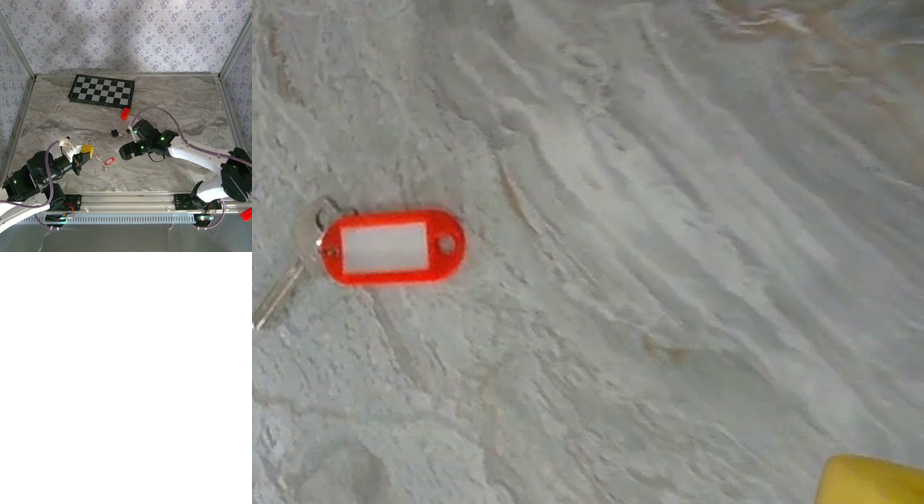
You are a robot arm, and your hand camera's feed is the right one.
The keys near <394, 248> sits 0.121 m from the gripper's fingertips.
